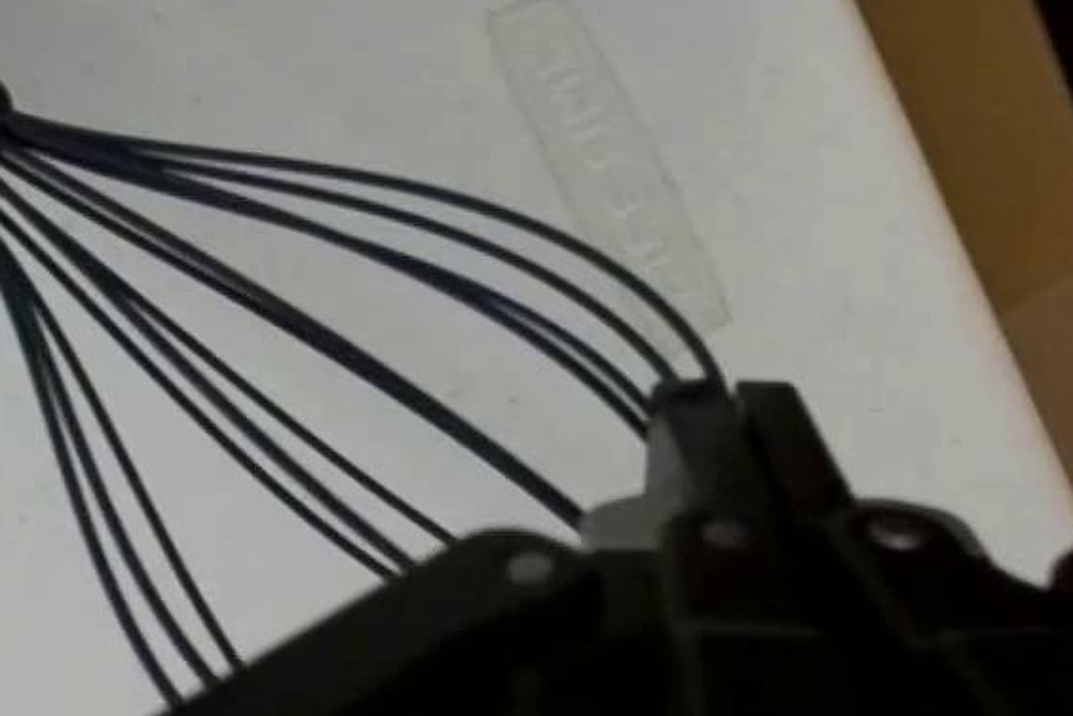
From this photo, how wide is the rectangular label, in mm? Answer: 19
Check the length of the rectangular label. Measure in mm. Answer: 69
